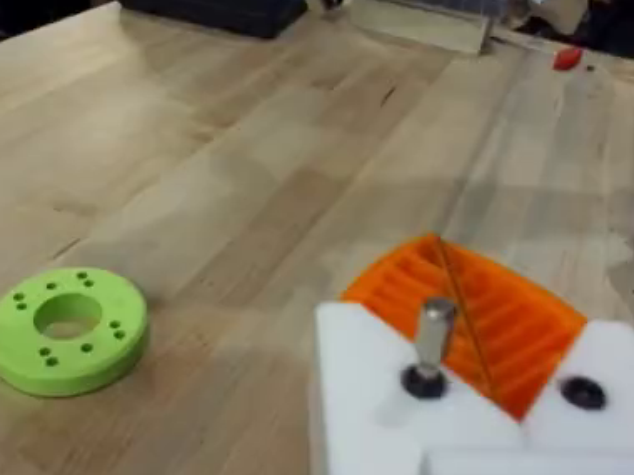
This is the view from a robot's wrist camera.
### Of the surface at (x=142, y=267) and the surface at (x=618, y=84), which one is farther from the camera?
Between the surface at (x=618, y=84) and the surface at (x=142, y=267), the more distant from the lens is the surface at (x=618, y=84).

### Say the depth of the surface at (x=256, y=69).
The surface at (x=256, y=69) lies at roughly 70.7 centimetres from the camera.

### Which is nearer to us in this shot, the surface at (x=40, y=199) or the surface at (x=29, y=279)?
For the surface at (x=40, y=199) versus the surface at (x=29, y=279), closer to the camera is the surface at (x=29, y=279).

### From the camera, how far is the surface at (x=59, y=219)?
The surface at (x=59, y=219) sits 44.6 centimetres from the camera.

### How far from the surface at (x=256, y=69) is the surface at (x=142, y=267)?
Measured point to point, the surface at (x=142, y=267) and the surface at (x=256, y=69) are 36.6 centimetres apart.

